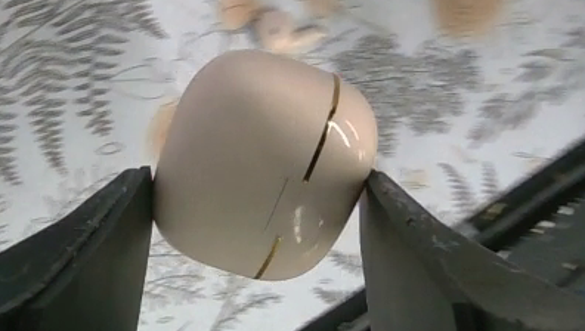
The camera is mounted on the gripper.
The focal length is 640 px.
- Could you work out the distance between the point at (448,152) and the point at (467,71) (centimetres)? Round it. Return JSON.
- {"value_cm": 4}
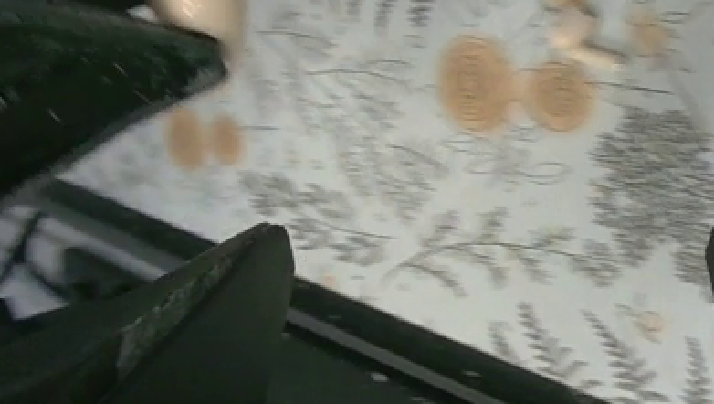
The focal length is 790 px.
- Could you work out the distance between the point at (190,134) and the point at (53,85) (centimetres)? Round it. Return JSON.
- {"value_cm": 27}
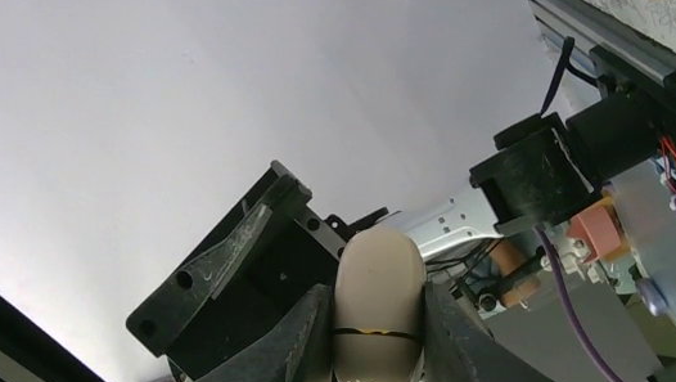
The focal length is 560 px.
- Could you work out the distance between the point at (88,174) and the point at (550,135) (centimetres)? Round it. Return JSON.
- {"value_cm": 64}
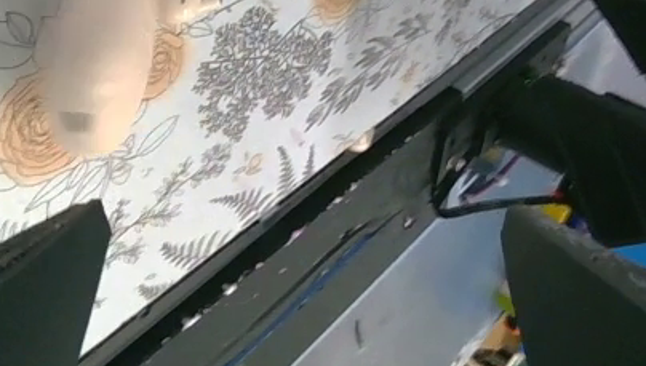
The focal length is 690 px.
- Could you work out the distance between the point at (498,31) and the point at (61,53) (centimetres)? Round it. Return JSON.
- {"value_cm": 36}
